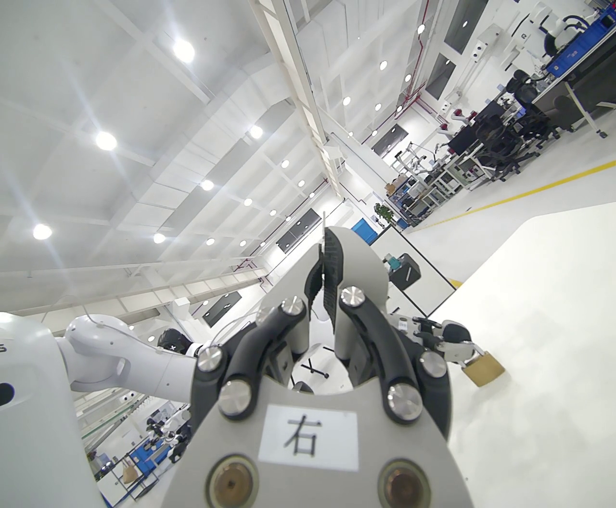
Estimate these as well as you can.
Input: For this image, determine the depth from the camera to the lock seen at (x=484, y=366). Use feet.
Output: 1.0 feet.
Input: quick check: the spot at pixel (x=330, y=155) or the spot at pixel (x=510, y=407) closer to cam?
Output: The spot at pixel (x=510, y=407).
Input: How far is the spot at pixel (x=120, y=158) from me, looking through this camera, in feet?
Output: 8.8 feet.
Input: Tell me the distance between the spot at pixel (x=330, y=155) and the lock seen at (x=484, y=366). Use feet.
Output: 17.4 feet.
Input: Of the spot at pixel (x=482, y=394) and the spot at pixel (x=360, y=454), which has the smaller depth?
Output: The spot at pixel (x=360, y=454).
